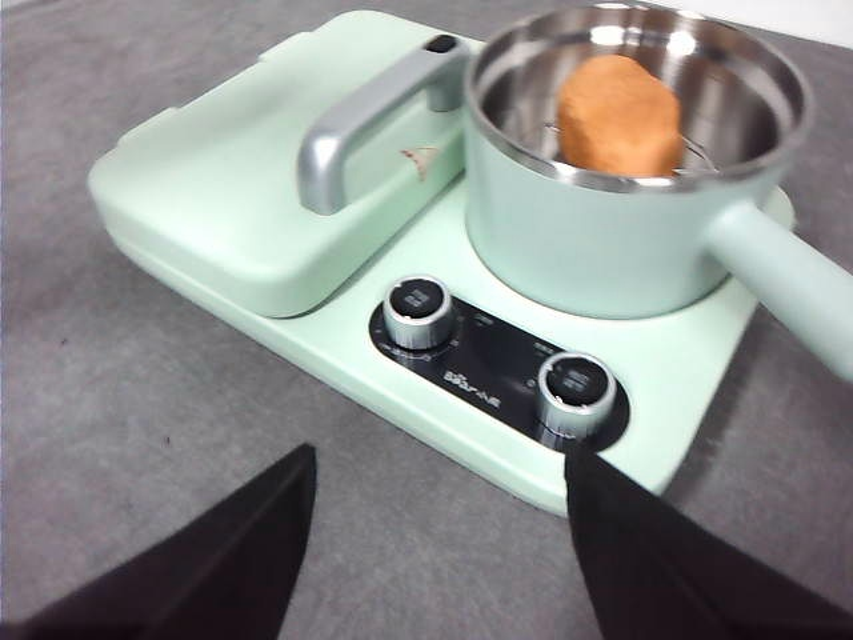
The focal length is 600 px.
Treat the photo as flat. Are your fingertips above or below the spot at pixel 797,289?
below

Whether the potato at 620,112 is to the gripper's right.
yep

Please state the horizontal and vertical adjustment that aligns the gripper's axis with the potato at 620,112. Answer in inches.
3.3 in right, 2.4 in up

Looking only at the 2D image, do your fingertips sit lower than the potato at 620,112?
yep

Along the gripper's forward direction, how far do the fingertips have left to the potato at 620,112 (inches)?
about 7.4 in

